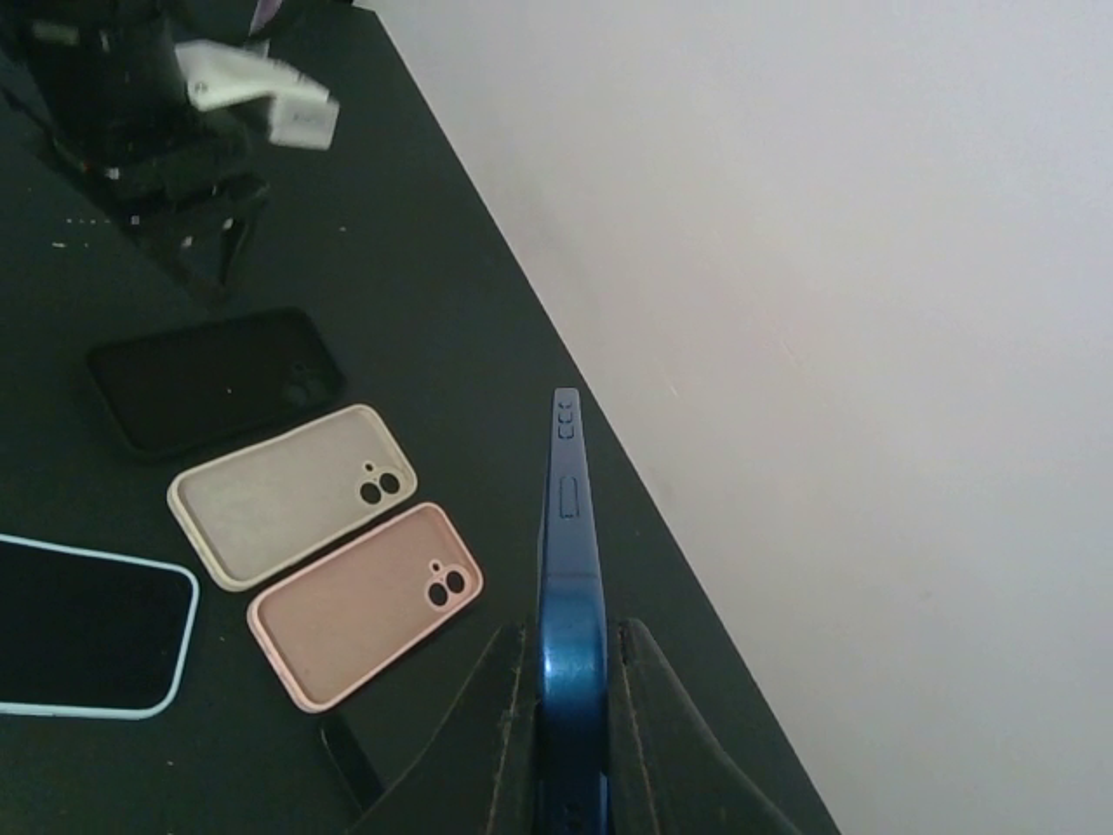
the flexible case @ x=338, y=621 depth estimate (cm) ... 40.8
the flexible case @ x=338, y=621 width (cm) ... 7.6
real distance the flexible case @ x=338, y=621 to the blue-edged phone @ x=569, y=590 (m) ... 0.361
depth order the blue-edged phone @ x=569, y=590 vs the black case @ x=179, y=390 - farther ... black case
